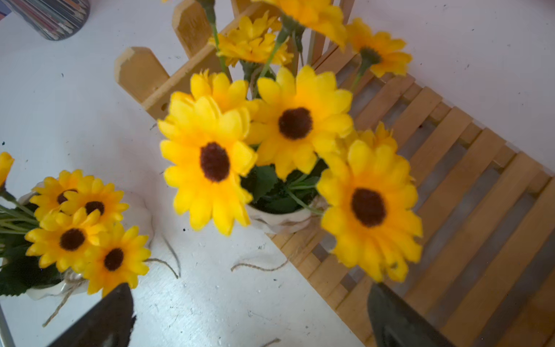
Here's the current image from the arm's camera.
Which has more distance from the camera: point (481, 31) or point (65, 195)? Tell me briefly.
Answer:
Farther: point (481, 31)
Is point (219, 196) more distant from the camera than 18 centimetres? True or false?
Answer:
False
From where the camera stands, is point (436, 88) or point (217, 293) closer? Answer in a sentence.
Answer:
It's point (217, 293).
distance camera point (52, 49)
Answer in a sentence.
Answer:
The depth is 31.1 centimetres.
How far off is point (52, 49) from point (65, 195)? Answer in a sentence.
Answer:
My estimate is 31.7 centimetres.
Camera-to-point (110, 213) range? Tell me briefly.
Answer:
15.0 centimetres from the camera.
